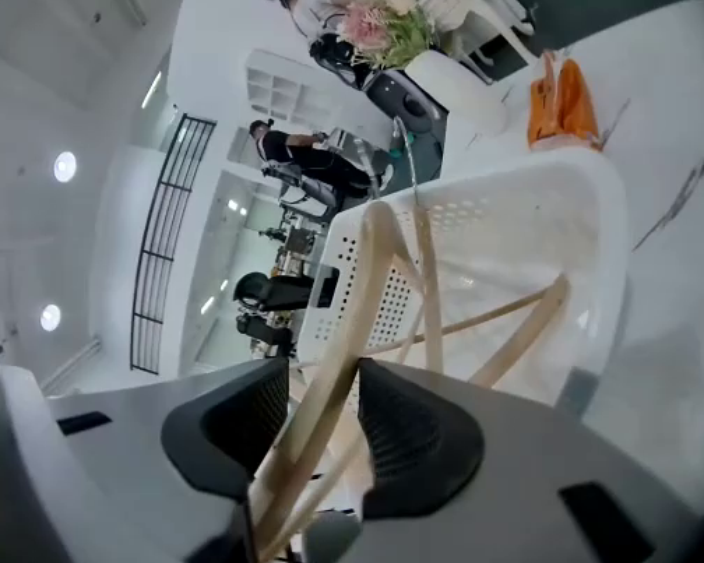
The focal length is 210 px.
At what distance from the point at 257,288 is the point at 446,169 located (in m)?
1.001

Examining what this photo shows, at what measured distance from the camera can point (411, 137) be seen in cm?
185.8

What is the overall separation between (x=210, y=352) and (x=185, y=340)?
1473 mm

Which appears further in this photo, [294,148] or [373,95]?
[294,148]

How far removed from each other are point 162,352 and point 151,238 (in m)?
2.597

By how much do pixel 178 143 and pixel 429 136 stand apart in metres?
4.582

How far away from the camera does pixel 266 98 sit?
1904 mm

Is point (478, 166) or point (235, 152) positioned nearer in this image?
point (478, 166)

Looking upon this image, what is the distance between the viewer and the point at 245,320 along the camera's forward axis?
2.784m

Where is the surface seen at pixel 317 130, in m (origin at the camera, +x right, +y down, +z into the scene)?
(-0.435, -2.133, 2.516)

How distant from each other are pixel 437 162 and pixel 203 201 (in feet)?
13.239

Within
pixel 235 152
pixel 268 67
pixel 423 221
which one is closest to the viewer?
pixel 423 221

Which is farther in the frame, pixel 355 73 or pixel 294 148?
pixel 294 148

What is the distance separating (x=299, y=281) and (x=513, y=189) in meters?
1.000

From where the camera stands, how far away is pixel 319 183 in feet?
7.146

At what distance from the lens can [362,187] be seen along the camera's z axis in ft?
7.473

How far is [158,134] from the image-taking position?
9.688 feet

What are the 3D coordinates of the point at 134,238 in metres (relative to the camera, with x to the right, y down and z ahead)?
(-4.330, -0.756, 2.873)

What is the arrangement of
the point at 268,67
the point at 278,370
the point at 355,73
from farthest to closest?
the point at 268,67
the point at 355,73
the point at 278,370

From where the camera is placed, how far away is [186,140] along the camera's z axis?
286.9cm

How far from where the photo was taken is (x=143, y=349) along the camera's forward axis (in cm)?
338.9

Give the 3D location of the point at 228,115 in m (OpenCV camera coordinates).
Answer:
(-2.098, -2.895, 2.617)

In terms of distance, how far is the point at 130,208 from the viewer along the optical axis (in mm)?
2710
